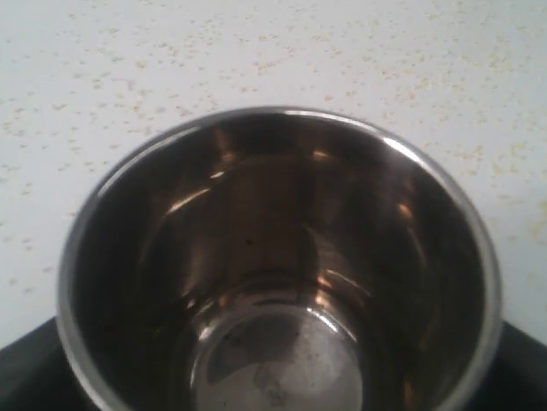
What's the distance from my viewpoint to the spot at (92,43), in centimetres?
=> Roughly 24.5 centimetres.
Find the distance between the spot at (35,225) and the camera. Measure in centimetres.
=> Around 16.6 centimetres.
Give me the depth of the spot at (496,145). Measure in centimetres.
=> The spot at (496,145) sits about 20.0 centimetres away.
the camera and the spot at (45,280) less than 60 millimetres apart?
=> no
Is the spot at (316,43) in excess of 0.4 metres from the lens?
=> no
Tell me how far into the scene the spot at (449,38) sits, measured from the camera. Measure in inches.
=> It's roughly 10.2 inches from the lens.
